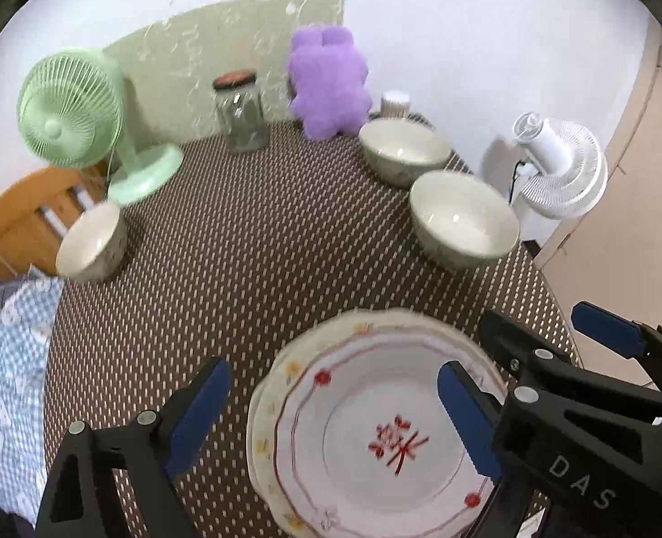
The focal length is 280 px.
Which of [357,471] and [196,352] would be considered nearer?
[357,471]

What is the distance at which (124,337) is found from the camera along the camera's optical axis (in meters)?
0.254

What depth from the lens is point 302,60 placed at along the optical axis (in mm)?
364

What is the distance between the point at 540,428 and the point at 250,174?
1.445 feet

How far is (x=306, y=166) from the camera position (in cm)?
40.9

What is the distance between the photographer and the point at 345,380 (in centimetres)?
19.7

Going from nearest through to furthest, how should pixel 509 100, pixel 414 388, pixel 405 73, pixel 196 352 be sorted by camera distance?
pixel 414 388 < pixel 196 352 < pixel 405 73 < pixel 509 100

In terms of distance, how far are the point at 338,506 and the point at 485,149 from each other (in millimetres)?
849

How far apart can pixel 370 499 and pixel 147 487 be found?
18.1cm

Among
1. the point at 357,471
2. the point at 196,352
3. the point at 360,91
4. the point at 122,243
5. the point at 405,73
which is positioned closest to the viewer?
the point at 357,471

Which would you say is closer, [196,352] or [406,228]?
[196,352]

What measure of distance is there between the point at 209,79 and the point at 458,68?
0.518 meters

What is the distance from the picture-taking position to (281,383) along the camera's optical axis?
0.194 m

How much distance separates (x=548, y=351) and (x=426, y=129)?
37.6 cm

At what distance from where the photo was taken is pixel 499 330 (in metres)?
0.100

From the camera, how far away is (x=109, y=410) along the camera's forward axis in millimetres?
203

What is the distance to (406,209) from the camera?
354 millimetres

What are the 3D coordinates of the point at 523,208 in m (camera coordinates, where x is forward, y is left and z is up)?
(0.919, -0.778, 0.256)

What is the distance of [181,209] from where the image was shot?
0.368 meters

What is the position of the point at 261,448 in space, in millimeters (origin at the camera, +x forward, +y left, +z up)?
(165, 50, -128)

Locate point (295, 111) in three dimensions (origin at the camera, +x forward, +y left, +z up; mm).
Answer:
(419, 60, 269)

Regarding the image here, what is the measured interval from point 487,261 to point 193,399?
248mm
